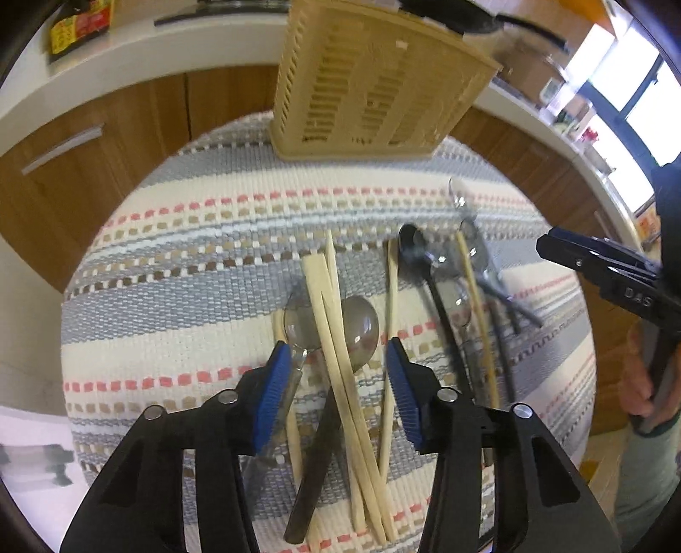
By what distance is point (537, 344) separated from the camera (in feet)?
0.671

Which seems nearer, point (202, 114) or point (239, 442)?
point (239, 442)

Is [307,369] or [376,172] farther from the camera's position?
[376,172]

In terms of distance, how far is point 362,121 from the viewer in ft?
0.621

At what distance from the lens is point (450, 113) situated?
20.4 cm

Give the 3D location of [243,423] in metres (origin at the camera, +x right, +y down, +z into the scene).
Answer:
(-0.029, 0.042, 0.067)

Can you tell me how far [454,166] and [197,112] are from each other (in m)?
0.315

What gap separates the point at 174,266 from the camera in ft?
0.488

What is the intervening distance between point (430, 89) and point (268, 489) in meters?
0.309

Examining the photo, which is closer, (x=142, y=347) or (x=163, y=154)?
(x=142, y=347)

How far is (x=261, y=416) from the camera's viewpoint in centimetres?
7.3

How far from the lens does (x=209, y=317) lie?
0.470 ft

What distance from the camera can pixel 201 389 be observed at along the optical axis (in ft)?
0.411

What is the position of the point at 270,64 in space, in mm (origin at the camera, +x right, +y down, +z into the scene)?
(-73, -228, 195)

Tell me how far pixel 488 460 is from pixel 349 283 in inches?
6.79

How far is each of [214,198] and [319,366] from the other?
0.473ft

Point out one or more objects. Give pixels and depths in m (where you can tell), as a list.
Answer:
- black spoon (410, 242): 0.186 m
- white counter (141, 55)
- striped woven cloth (178, 272): 0.148 m
- beige slatted utensil holder (370, 85): 0.154 m

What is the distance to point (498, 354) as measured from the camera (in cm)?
18.6
